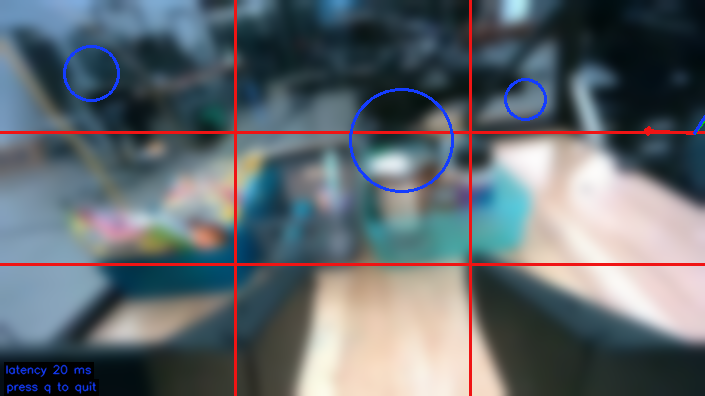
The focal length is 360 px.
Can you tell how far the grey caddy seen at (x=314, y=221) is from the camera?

41.2 centimetres.

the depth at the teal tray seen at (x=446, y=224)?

38.4 centimetres.

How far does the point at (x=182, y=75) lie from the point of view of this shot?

436.9 centimetres.

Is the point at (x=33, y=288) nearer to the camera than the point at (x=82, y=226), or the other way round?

The point at (x=82, y=226).

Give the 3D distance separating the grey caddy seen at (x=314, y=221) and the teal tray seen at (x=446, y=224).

14.8 centimetres.

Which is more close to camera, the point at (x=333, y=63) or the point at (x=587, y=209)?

The point at (x=587, y=209).

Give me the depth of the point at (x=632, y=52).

70.4 centimetres.

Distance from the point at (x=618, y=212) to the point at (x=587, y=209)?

3.2 centimetres.

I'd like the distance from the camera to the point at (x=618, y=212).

43.4 centimetres.

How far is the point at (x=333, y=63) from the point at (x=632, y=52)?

61.3 centimetres.

